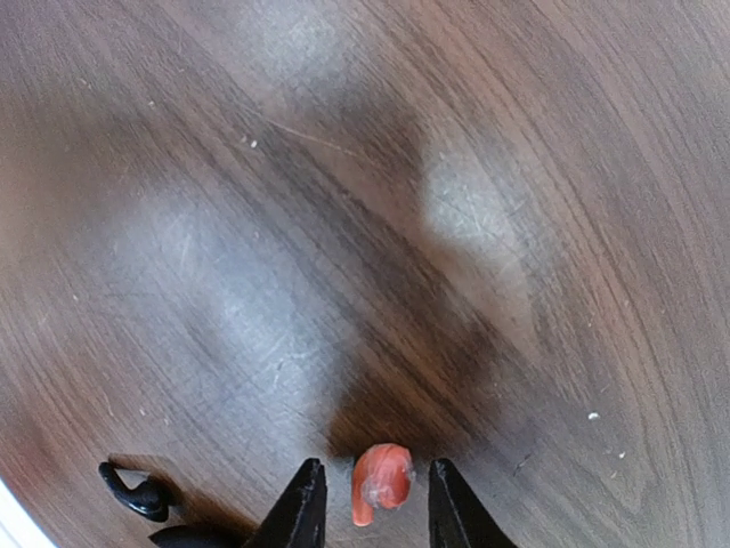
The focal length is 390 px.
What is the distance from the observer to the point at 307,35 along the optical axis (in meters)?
0.083

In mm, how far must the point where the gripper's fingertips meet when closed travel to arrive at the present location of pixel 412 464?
11

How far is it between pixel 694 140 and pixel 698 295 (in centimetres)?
4.4

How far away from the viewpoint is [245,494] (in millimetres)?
107

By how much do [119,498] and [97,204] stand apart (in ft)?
0.325

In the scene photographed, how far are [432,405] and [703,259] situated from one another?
89 mm

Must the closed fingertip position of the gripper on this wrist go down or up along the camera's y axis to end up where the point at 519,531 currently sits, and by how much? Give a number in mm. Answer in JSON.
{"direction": "down", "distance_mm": 31}

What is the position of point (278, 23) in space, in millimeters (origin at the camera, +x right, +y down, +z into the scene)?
(-23, -63, 83)

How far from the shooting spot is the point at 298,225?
9.1 centimetres

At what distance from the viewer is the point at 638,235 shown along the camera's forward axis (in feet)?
0.275

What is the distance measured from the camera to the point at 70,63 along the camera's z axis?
8.9cm

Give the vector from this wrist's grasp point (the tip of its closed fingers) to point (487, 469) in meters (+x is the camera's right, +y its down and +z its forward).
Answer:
(0.032, 0.002, 0.006)

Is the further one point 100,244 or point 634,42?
point 100,244

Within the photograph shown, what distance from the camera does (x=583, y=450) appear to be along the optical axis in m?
0.095

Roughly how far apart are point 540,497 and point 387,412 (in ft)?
0.192

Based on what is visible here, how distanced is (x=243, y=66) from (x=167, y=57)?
0.084 feet

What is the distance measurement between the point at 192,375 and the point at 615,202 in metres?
0.124

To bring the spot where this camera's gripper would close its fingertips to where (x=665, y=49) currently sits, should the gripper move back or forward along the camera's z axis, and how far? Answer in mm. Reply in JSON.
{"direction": "back", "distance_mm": 18}

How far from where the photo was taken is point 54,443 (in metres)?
0.115

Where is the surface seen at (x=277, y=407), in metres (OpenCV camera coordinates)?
(-0.025, 0.037, 0.100)

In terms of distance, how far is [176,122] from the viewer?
0.293 ft

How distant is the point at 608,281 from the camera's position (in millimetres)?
87

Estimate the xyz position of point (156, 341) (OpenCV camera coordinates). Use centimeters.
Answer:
(-6.2, 2.0, 10.0)
